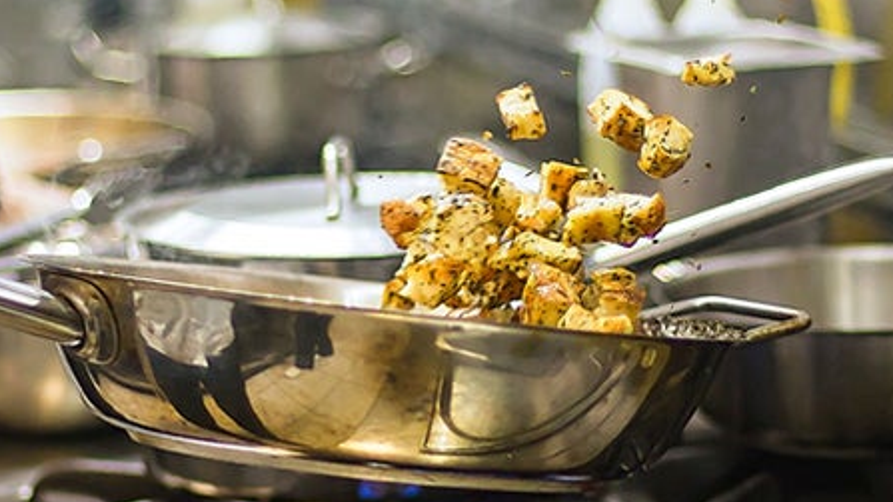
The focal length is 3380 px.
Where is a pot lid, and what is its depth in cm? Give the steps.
Pixel: (278, 219)
Edges: (126, 229), (436, 185)
Apparent span = sqrt((436 - 126)^2 + (229 - 185)^2) = 313 px
Physical span ≈ 16.2 cm
Distance = focal length * physical span / apparent span = 3380 * 16.2 / 313 = 174.9 cm
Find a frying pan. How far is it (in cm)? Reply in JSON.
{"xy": [332, 363], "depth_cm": 144.0}
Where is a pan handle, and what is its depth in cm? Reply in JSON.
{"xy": [790, 201], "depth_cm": 159.5}
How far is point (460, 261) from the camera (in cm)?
148.5
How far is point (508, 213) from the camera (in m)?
1.512
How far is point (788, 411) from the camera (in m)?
1.677
